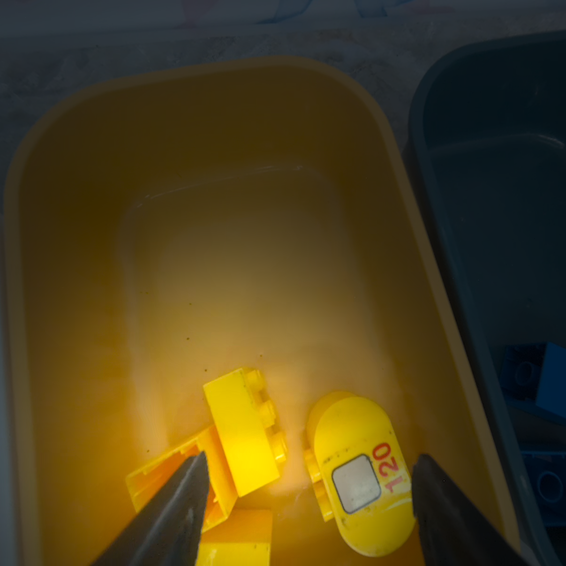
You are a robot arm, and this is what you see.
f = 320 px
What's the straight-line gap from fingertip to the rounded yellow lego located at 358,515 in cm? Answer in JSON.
{"result_cm": 6.5}
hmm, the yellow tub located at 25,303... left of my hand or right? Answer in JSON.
{"result": "left"}
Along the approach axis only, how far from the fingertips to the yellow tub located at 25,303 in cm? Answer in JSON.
{"result_cm": 4.4}
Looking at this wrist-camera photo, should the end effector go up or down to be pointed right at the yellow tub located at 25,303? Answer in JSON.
{"result": "up"}
